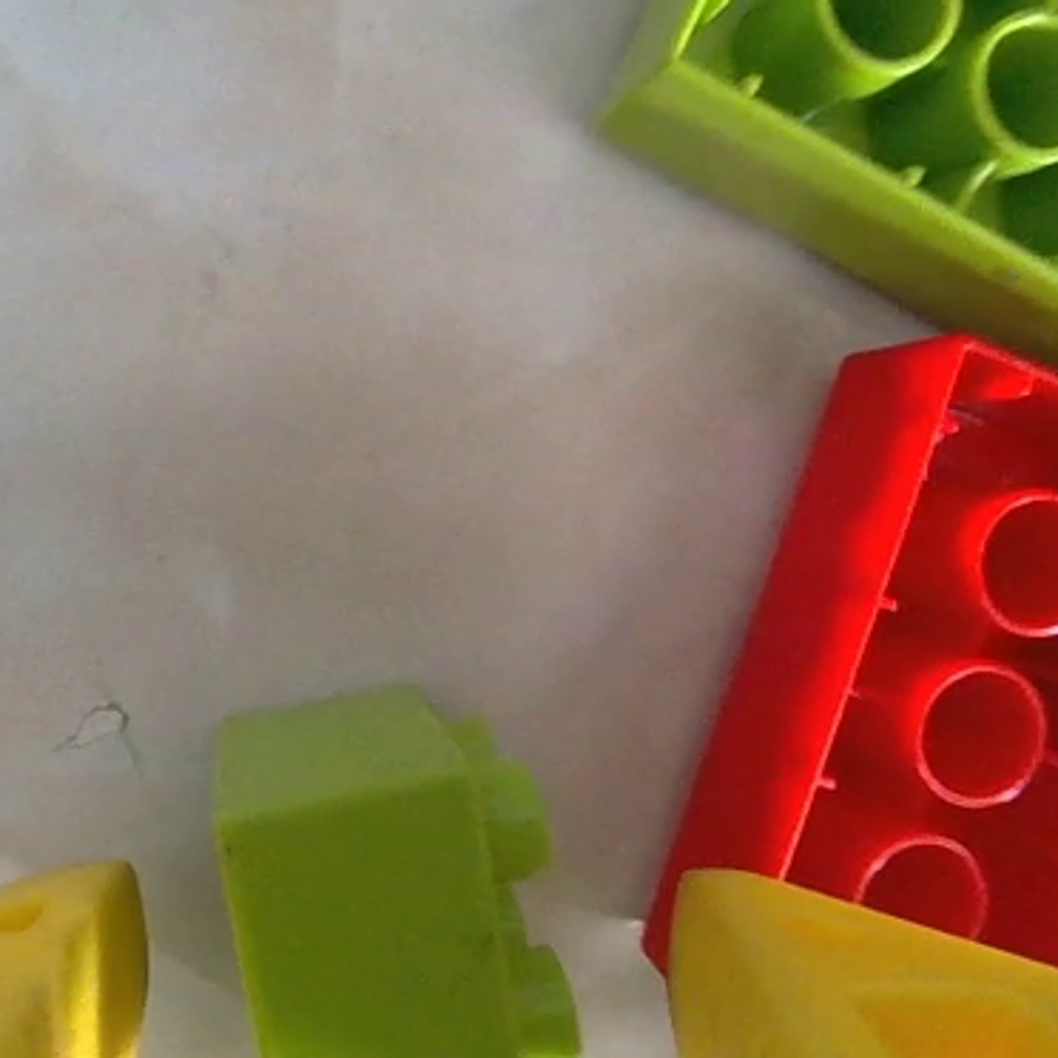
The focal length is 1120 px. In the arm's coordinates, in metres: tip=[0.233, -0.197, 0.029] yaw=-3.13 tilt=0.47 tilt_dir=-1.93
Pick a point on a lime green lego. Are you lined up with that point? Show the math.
Lime green lego: at (914, 49)
Where the gripper would land: (408, 924)
Offset right in the picture ~ 0.044 m
Offset up in the picture ~ 0.074 m
Picture right, in the arm's axes = (cos(yaw), sin(yaw)) = (cos(-3.13), sin(-3.13)) = (-1.000, -0.012)
Picture up, in the arm's axes = (-sin(yaw), cos(yaw)) = (0.012, -1.000)
Move = offset right * picture right + offset up * picture up = 0.044 * (-1.000, -0.012) + 0.074 * (0.012, -1.000) = (-0.043, -0.075) m
Target = tip + move = (0.233, -0.197) + (-0.043, -0.075) = (0.190, -0.272) m
Distance to move = sqrt((-0.043)**2 + (-0.075)**2) = 0.086 m
Lined up (within 0.02 m)? 0.086 >= 0.02, so no
